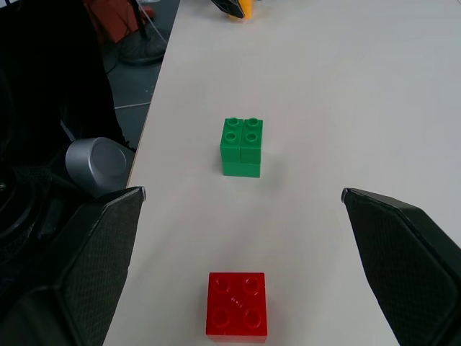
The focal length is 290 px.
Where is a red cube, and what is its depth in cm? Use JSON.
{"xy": [238, 314], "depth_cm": 14.1}
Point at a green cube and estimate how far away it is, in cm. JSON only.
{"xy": [242, 146], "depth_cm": 20.6}
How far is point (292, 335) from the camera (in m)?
0.16
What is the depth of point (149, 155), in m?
0.26
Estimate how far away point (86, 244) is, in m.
0.06
